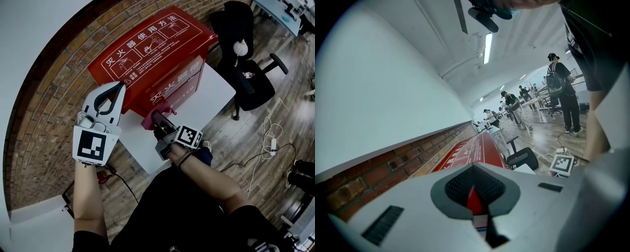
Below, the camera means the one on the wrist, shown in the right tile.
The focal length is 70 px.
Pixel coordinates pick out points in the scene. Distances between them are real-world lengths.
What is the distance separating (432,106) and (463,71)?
7.910ft

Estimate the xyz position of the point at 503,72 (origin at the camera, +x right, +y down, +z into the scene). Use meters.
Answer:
(1.423, -2.369, 2.712)

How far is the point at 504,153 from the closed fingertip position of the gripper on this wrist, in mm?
2478

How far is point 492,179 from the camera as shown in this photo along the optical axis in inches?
2.73

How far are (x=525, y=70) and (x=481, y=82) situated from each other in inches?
91.88

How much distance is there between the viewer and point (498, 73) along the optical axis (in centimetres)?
272.0

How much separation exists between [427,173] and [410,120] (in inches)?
12.64

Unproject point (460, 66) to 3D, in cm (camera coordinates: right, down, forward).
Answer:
(-30.9, -168.6, 174.1)

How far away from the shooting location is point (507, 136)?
2.949m

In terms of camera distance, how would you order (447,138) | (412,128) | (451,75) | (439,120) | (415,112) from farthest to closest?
(451,75), (447,138), (439,120), (415,112), (412,128)

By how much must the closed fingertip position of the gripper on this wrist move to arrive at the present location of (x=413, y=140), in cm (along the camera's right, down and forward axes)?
(-28.8, 1.4, 19.4)

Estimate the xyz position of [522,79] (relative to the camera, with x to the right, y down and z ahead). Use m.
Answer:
(3.059, -2.811, 3.459)

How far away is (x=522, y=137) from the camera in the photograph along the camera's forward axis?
93.32 inches

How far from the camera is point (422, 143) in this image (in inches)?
18.25

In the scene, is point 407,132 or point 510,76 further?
point 510,76

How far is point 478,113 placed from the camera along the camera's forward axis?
4320 mm

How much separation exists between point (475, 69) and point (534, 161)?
3.231m

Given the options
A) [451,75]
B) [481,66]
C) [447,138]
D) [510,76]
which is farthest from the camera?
[510,76]

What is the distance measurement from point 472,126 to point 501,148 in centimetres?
148.2

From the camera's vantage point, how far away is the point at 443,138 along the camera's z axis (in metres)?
0.734

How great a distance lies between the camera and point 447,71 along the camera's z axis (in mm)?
1667

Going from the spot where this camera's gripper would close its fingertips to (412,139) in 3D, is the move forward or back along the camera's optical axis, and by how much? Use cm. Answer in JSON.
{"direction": "forward", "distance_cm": 18.2}

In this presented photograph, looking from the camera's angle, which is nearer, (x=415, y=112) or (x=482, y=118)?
(x=415, y=112)

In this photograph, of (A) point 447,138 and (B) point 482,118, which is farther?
(B) point 482,118

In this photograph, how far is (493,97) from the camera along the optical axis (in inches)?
166.36

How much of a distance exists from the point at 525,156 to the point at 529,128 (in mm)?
2318

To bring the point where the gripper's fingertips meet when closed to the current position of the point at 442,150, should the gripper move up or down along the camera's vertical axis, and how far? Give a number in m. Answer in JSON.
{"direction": "down", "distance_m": 0.163}
